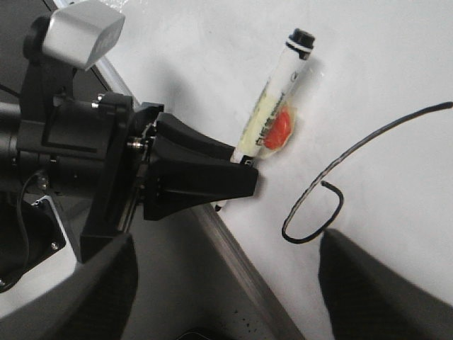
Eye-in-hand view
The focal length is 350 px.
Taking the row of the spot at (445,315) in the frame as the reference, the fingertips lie above it.
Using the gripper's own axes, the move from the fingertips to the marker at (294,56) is 37 mm right, 58 mm up and 102 mm forward.
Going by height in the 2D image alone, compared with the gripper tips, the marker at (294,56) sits higher.
